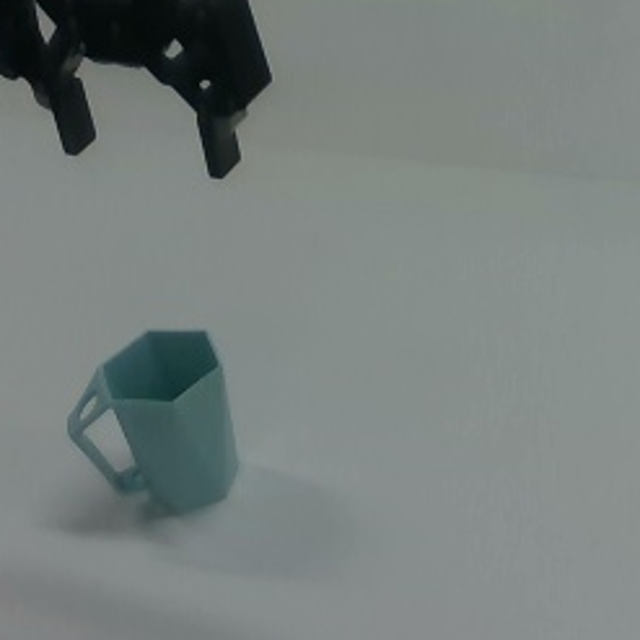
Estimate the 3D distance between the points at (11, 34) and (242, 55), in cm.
12.7
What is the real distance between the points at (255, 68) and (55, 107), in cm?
12.1
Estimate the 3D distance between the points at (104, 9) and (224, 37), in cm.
6.7
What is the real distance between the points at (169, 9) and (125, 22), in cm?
2.2
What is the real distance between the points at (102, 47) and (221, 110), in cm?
6.8
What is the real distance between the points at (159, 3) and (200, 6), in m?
0.026
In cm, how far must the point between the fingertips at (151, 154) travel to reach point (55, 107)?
5.5
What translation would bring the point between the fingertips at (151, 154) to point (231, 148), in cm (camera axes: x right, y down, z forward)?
4.4, 0.0, -3.7
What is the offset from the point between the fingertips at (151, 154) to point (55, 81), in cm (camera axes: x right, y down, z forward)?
-4.8, -3.6, -1.1
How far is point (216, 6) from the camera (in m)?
0.724
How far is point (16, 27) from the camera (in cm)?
79.6
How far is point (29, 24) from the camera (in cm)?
80.5
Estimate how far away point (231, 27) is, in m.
0.739
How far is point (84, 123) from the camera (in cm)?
83.0
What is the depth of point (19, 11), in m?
0.795
